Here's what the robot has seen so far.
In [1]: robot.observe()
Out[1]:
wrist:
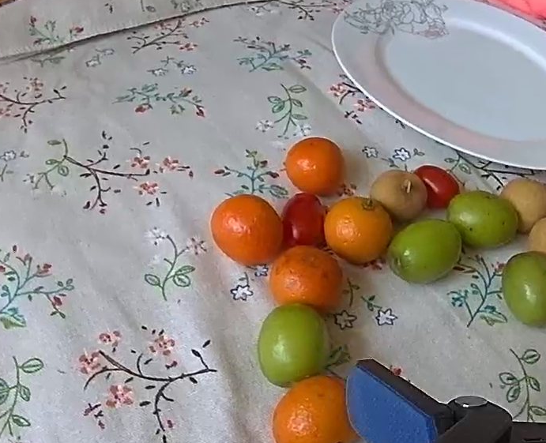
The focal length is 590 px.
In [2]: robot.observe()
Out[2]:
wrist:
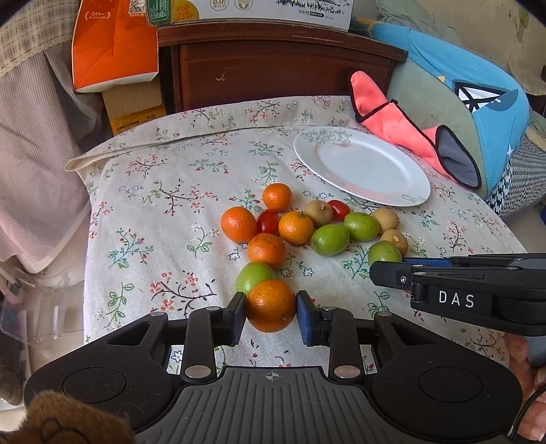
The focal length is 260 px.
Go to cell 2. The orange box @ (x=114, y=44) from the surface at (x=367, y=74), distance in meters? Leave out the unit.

0.502

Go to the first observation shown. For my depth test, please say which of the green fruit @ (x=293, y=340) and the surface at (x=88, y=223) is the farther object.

surface at (x=88, y=223)

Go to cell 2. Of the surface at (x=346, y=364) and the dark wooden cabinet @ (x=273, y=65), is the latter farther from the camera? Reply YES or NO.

YES

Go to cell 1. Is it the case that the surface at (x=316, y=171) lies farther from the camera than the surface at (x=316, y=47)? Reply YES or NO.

NO

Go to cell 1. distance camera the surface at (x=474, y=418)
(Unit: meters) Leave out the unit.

0.095

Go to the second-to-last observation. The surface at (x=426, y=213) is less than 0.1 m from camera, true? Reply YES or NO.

NO

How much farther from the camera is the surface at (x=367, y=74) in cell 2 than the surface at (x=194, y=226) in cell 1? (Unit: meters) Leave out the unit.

0.146

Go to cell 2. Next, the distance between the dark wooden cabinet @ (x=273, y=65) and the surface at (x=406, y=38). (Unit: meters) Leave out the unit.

0.333

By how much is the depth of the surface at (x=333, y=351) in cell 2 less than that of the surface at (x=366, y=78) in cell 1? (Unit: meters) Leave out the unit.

0.274

